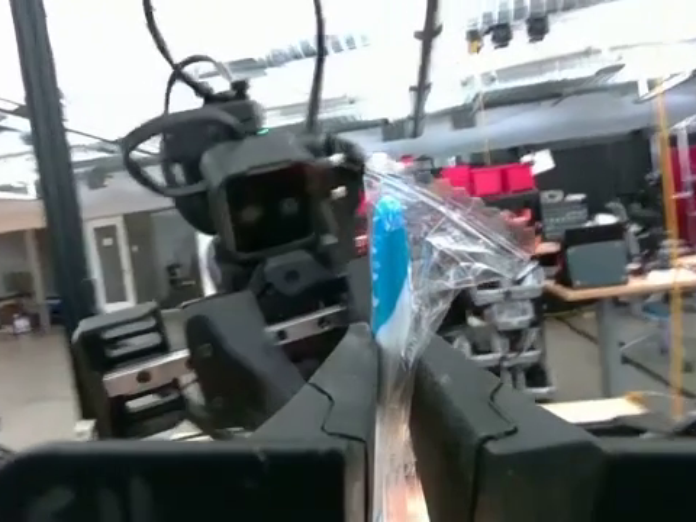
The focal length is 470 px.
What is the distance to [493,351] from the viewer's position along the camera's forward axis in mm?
2168

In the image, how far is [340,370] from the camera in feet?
0.259

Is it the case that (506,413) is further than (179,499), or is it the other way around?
(506,413)

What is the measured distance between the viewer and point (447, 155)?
198.55 inches

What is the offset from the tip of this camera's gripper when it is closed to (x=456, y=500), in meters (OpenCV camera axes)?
(0.007, 0.016, -0.041)

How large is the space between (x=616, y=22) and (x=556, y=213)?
5.729ft

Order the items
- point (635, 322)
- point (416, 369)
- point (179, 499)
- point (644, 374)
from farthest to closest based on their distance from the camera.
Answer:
1. point (635, 322)
2. point (644, 374)
3. point (416, 369)
4. point (179, 499)

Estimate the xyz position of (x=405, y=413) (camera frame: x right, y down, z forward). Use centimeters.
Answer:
(1.1, 2.9, 9.0)

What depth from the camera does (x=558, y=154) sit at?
4785mm

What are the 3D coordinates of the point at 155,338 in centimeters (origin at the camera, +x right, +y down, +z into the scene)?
(-8.2, 3.3, 19.8)

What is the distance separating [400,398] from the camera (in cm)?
8.7

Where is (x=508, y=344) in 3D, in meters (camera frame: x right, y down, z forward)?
(0.733, 0.382, 2.152)

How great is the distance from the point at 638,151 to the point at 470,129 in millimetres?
1636

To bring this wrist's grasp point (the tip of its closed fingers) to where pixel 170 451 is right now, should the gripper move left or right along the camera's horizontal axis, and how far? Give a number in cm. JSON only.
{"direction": "left", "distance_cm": 2.2}

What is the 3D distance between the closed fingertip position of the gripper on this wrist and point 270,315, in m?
0.112

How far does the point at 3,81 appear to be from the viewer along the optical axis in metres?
3.780

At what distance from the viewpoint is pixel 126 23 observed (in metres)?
3.460

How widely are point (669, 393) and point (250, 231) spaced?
3.172 metres

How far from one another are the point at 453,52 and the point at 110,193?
3.522m

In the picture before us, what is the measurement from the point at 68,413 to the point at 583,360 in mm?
3662

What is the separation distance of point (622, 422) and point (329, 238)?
557mm

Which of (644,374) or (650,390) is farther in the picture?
(644,374)

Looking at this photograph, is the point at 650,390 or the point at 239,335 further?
the point at 650,390

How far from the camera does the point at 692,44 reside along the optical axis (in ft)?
14.650

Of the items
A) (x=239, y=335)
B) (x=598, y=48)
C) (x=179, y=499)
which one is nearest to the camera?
(x=179, y=499)

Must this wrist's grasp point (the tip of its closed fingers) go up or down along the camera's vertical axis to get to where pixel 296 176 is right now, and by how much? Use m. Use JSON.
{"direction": "up", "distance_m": 0.058}

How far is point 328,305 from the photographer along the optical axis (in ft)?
0.733
